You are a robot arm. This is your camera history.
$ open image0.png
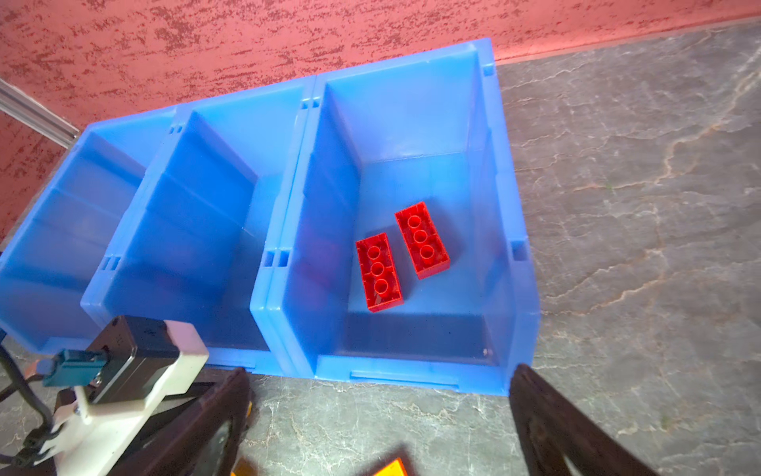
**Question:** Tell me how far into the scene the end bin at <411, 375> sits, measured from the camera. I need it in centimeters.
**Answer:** It's 18.0 cm away.

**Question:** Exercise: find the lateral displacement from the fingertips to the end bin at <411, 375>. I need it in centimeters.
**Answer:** 2.6 cm right.

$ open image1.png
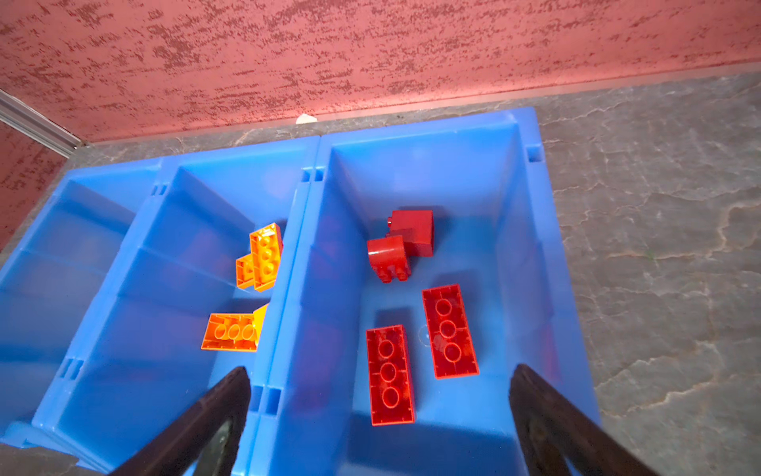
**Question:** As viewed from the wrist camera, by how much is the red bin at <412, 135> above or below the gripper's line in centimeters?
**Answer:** Offset is 5.9 cm up.

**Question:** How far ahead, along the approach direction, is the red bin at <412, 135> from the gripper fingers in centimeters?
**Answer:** The red bin at <412, 135> is 13.6 cm ahead.

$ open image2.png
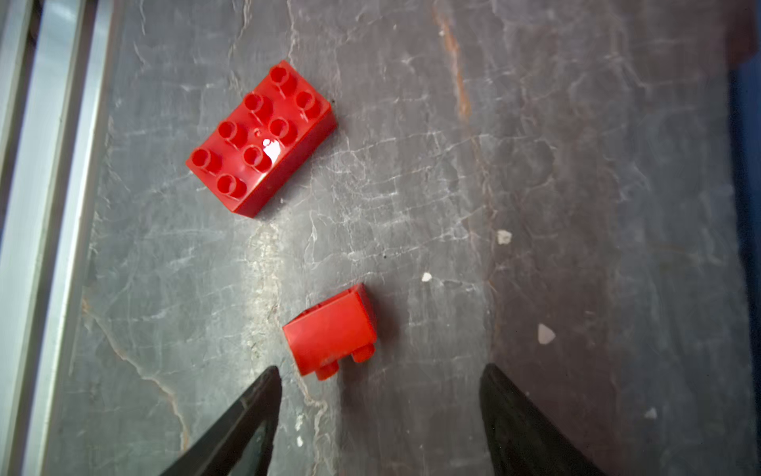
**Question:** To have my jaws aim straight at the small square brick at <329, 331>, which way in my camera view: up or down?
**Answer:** I'd say up.

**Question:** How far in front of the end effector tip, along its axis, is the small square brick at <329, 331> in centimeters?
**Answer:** Roughly 1.3 cm ahead of the tips.

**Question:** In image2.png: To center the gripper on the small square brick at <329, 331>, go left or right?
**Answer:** left

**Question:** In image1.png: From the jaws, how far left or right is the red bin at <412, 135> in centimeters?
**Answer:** That's 2.8 cm right.

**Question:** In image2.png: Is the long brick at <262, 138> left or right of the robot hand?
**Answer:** Should be left.

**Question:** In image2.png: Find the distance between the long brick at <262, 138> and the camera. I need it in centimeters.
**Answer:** Its depth is about 12.0 cm.

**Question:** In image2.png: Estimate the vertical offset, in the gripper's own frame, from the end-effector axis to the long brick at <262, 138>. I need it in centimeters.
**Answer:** Go 6.8 cm up.

